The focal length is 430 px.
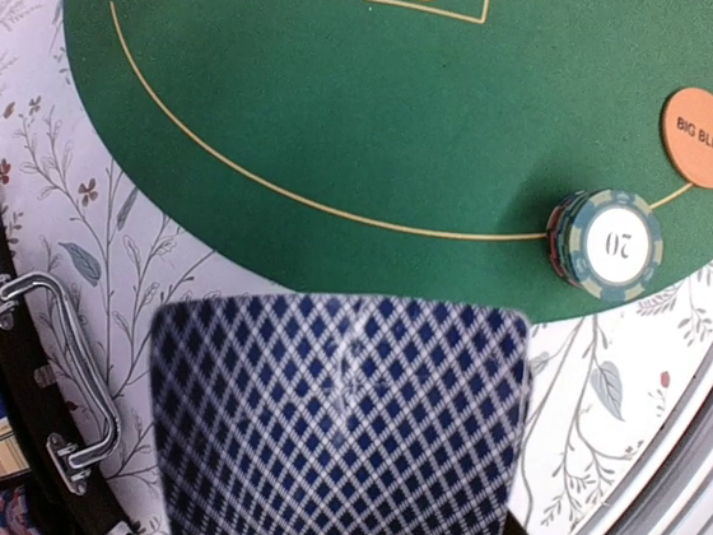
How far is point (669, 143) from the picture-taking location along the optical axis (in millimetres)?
157

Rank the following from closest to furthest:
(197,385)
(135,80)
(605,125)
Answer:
1. (197,385)
2. (605,125)
3. (135,80)

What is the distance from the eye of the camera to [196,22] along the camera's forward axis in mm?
179

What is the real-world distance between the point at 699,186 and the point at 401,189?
14.3 centimetres

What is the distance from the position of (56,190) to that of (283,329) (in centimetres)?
21.5

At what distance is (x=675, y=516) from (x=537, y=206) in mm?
193

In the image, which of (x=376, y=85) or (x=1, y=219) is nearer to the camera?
(x=376, y=85)

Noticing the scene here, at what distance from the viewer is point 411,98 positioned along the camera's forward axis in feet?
0.56

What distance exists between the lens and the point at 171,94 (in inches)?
7.19

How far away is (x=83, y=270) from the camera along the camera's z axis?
0.637 ft

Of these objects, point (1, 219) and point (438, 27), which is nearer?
point (438, 27)

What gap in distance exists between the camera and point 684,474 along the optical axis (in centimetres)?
17.1

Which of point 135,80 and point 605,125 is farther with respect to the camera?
point 135,80

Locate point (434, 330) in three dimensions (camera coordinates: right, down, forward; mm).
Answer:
(10, 8, 54)

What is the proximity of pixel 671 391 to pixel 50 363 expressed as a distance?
32.8cm

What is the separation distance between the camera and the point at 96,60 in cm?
18.7

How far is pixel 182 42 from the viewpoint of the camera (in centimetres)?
18.1

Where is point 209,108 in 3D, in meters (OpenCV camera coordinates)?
(-0.067, -0.072, 0.181)

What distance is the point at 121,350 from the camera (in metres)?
0.19

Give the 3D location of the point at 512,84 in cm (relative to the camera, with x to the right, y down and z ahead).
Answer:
(6.7, -7.8, 16.6)

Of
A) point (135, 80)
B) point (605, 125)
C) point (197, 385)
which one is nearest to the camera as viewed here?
point (197, 385)

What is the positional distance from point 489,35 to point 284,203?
0.383 ft

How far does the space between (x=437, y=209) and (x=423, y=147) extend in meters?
0.03
